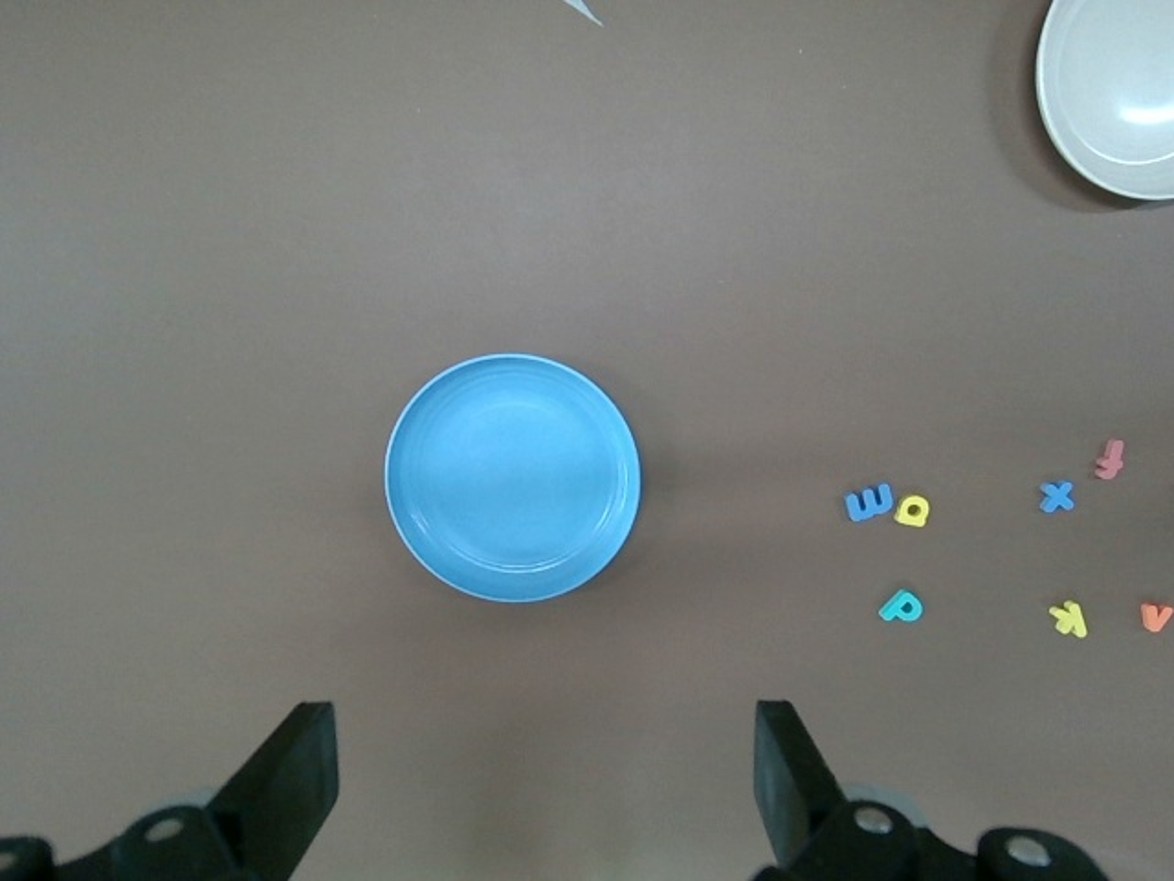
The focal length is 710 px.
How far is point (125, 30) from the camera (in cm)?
50.9
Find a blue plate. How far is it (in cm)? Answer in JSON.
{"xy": [516, 478], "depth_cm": 57.1}
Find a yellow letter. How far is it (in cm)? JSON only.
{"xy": [912, 512], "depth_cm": 58.8}
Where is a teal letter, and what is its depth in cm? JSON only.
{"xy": [899, 602], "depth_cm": 60.0}
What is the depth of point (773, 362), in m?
0.563
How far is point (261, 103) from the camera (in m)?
0.520
